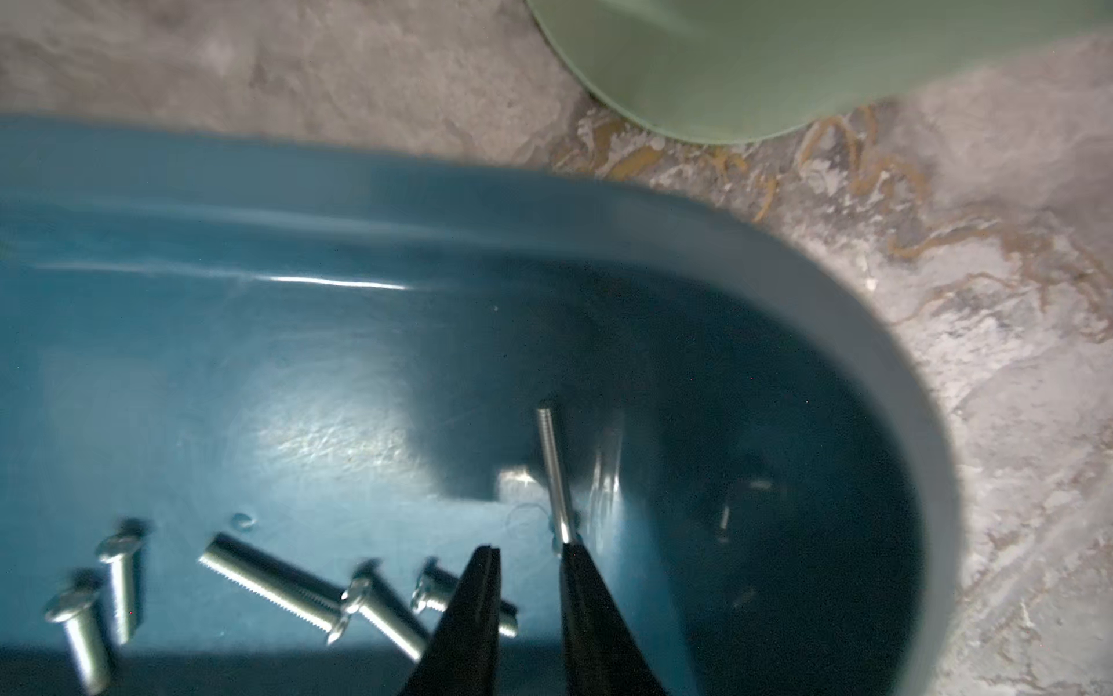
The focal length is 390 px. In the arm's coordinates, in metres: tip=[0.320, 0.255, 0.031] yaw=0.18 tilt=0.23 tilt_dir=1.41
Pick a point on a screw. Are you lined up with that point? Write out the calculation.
Screw: at (75, 600)
Spot straight below the gripper: (532, 513)
Error right in the picture ≈ -0.125 m
Error up in the picture ≈ -0.018 m
Picture right, in the arm's axes = (cos(yaw), sin(yaw)) = (cos(0.18), sin(0.18)) = (0.984, 0.179)
Picture up, in the arm's axes = (-sin(yaw), cos(yaw)) = (-0.179, 0.984)
Move = error right × picture right + error up × picture up = -0.125 × (0.984, 0.179) + (-0.018) × (-0.179, 0.984) = (-0.120, -0.040) m
Goal = tip + move = (0.320, 0.255) + (-0.120, -0.040) = (0.200, 0.215) m
Distance to move = √((-0.120)² + (-0.040)²) = 0.126 m
Lined up (within 0.02 m)? 0.126 ≥ 0.02, so no
